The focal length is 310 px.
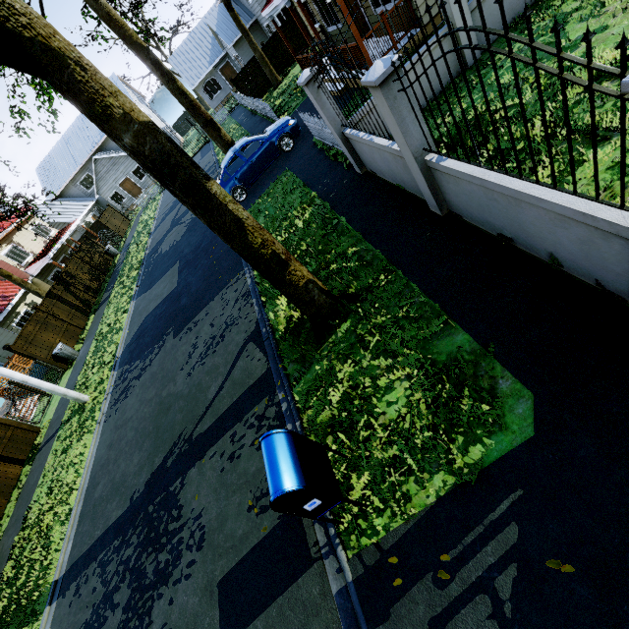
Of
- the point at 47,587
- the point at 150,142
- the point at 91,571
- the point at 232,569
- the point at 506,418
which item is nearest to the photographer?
the point at 506,418

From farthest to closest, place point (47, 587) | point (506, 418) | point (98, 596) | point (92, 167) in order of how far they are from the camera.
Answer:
point (92, 167) → point (47, 587) → point (98, 596) → point (506, 418)

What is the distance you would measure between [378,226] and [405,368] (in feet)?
10.7

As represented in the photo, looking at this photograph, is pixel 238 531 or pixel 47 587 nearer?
pixel 238 531

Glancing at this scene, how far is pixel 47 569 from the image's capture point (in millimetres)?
7285

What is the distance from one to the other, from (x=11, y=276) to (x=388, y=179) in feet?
75.1

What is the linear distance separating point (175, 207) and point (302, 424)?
21862 mm

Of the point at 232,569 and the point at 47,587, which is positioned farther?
the point at 47,587

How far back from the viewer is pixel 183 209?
20.2 metres

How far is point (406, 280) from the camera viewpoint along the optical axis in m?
5.20

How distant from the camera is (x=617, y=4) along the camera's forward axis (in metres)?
5.40

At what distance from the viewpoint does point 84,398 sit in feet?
38.1

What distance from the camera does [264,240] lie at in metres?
4.66

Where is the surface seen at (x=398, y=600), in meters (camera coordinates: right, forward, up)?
(0.84, 3.14, -2.86)

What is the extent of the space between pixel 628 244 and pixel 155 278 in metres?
16.5

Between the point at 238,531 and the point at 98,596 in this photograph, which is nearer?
the point at 238,531

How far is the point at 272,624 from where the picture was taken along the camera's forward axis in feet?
12.3

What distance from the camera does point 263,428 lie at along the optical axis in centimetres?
558

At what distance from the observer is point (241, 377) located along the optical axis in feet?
22.2

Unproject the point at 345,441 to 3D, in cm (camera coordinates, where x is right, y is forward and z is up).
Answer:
(44, 443, -179)

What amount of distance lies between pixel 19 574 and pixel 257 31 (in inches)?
1493

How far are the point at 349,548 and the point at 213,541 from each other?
2.47 meters

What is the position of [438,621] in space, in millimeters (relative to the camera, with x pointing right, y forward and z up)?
(1134, 2869, -2802)
